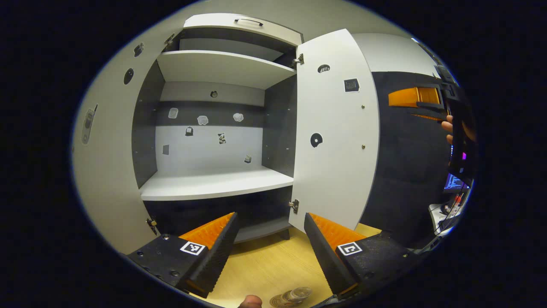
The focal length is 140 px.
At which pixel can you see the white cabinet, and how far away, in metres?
[213, 183], 0.363 metres

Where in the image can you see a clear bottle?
(295, 294)

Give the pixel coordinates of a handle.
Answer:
(247, 21)

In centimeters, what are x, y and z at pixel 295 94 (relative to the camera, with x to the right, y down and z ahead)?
(7.8, -24.3, 42.6)

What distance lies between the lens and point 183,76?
372 millimetres

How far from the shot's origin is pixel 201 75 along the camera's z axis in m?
0.403

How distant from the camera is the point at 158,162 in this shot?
1.367 ft

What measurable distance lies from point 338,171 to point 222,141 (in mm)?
467

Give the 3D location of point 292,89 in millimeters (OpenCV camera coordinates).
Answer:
(72, -272, 432)

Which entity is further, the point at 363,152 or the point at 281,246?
the point at 281,246

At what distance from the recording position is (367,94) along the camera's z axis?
0.207m

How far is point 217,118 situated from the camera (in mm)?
525

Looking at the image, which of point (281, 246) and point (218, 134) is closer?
point (281, 246)

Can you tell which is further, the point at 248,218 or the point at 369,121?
the point at 248,218

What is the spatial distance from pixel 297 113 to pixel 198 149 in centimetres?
41.7

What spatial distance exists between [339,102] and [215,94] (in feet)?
1.617

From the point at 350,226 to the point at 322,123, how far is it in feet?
0.956

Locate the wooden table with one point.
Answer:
(265, 265)

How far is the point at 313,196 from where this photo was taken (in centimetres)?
33.5

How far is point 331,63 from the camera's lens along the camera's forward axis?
267 millimetres
